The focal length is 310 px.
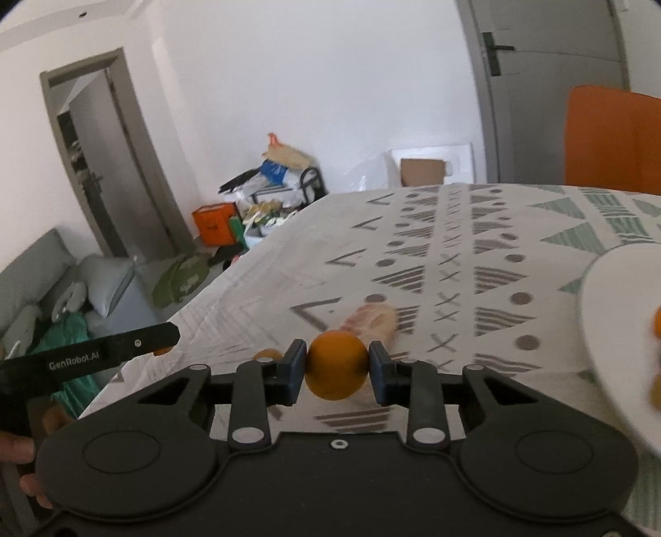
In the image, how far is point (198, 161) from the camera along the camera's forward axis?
2.23 metres

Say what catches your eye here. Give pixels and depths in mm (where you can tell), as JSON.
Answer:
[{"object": "small brown fruit", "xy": [267, 354]}, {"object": "peeled pomelo segment", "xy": [372, 320], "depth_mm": 230}, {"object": "white plate", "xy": [612, 330]}]

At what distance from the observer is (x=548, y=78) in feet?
3.31

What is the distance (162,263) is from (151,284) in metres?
0.38

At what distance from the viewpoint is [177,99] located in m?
1.92

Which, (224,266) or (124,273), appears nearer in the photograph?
(124,273)

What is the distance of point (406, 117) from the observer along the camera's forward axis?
4.845 ft

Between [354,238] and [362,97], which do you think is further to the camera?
[362,97]

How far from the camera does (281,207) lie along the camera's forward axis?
1.86m

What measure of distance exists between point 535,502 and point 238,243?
7.956 ft

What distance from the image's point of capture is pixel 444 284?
261 millimetres

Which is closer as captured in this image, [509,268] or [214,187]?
[509,268]

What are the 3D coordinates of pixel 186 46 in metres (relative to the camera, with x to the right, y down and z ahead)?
(-1.137, -1.688, 1.591)

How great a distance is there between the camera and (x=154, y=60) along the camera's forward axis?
68.07 inches

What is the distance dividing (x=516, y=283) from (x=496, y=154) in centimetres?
146.8

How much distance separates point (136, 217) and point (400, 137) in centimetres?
239.2

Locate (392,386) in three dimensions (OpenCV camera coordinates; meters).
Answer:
(0.017, 0.036, 0.094)

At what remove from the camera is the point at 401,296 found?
26.5cm
